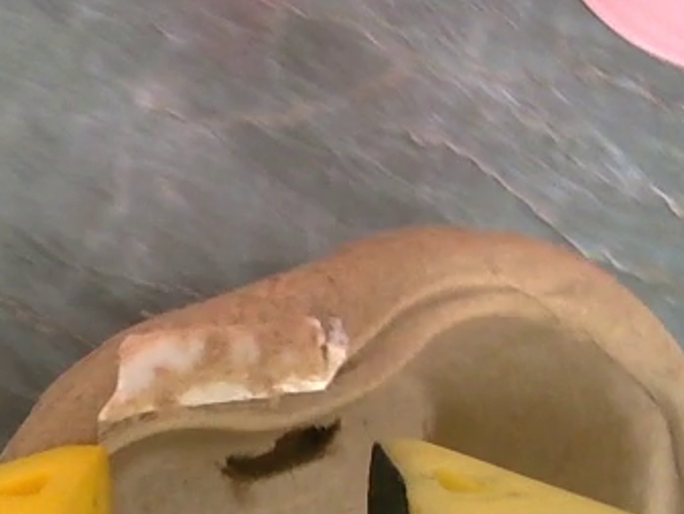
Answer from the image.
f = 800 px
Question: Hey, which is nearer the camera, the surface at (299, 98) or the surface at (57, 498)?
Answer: surface at (57, 498)

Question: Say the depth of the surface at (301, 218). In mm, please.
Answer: 169

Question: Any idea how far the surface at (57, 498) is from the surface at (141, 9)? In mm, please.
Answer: 111

